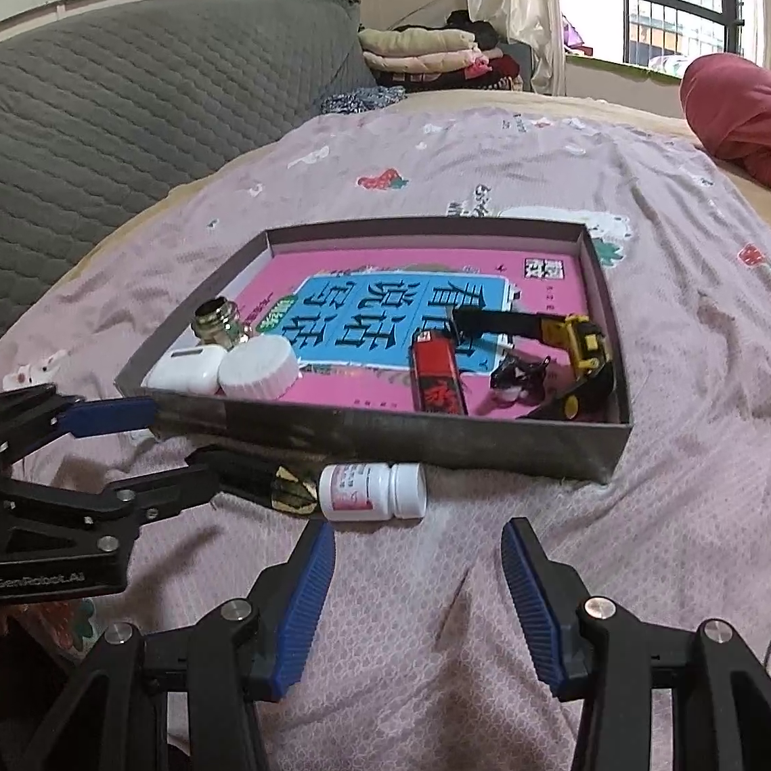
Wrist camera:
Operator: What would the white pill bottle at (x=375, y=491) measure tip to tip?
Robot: Approximately 1.9 inches
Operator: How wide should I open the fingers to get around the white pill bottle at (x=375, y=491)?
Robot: Approximately 1.0 inches
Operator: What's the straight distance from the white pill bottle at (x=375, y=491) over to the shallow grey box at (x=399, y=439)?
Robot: Approximately 1.0 inches
